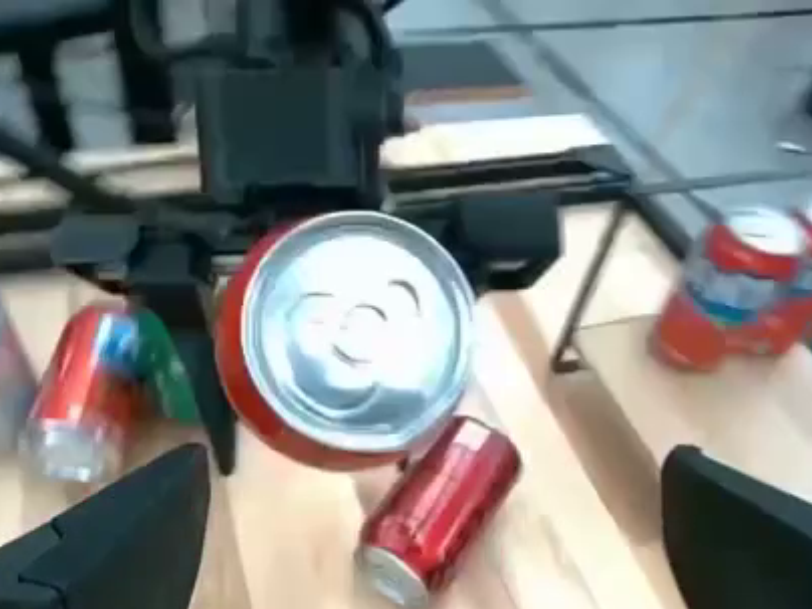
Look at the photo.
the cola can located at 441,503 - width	5.9 cm
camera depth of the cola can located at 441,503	39.5 cm
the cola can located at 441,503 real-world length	12.7 cm
